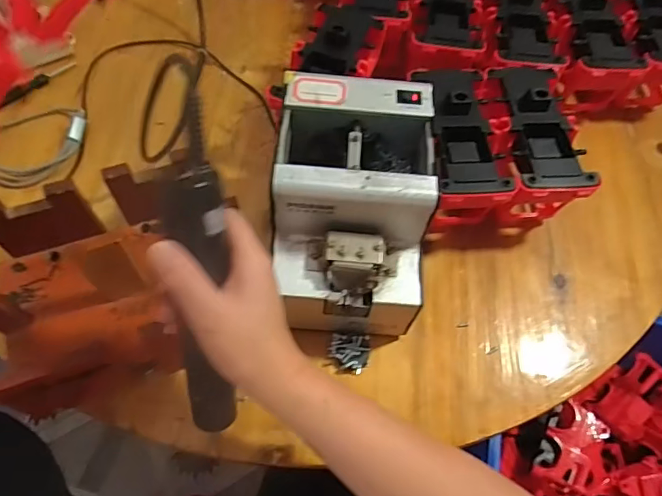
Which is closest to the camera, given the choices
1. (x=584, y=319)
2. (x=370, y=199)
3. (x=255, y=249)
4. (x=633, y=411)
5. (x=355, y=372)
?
(x=255, y=249)

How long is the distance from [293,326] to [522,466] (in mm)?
619

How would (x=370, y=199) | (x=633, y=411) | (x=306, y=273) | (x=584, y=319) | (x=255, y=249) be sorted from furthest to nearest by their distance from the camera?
(x=633, y=411) → (x=584, y=319) → (x=306, y=273) → (x=370, y=199) → (x=255, y=249)

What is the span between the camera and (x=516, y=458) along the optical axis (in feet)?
2.882

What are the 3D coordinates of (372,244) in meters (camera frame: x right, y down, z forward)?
(0.032, -0.002, 0.385)

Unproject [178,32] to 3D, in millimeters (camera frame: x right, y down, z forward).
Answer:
(-197, -279, 636)

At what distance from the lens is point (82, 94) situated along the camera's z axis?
0.569 meters

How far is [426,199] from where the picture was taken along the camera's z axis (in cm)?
35.8

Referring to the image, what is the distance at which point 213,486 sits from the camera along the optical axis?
1078 mm

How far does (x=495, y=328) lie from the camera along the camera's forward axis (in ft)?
1.547

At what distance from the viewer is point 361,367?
1.431ft

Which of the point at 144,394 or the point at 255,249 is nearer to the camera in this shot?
the point at 255,249

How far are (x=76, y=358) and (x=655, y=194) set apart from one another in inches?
23.71

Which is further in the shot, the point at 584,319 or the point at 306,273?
the point at 584,319

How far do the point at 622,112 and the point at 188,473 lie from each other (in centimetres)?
106.5

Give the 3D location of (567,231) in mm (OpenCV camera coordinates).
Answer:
(257, -17, 534)

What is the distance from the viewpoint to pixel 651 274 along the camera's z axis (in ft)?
1.668

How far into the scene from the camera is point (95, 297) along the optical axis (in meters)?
0.434

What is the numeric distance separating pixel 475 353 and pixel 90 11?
62.9cm

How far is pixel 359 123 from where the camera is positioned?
0.406 metres

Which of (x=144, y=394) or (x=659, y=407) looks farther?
(x=659, y=407)

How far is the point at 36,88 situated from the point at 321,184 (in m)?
0.420

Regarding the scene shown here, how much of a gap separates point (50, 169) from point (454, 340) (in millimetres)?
453
